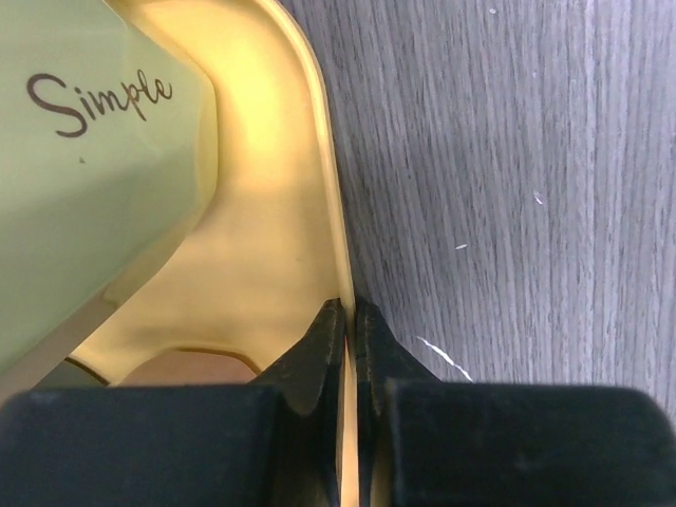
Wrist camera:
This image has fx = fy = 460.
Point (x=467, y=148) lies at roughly 11.8 centimetres from the camera.
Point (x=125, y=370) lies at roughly 17.8 centimetres from the camera.
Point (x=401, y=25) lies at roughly 10.9 centimetres from the camera.
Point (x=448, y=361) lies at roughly 15.0 centimetres from the camera.
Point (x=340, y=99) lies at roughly 12.1 centimetres from the camera.
